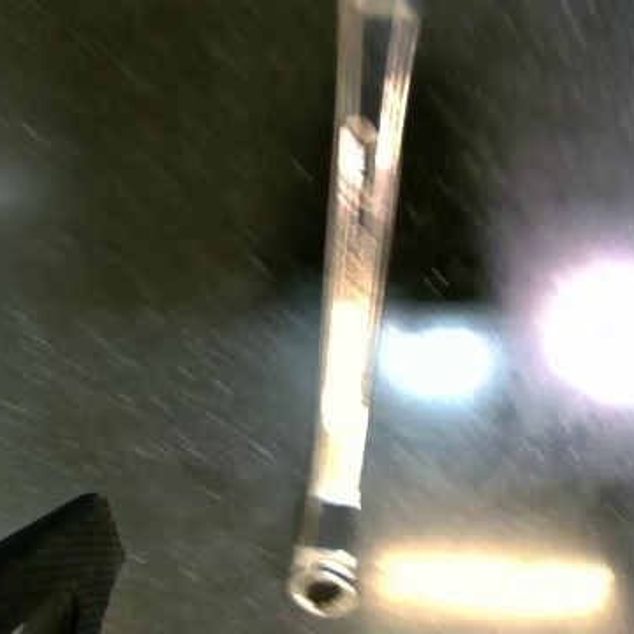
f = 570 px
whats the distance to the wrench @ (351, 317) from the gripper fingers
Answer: Approximately 65 millimeters.
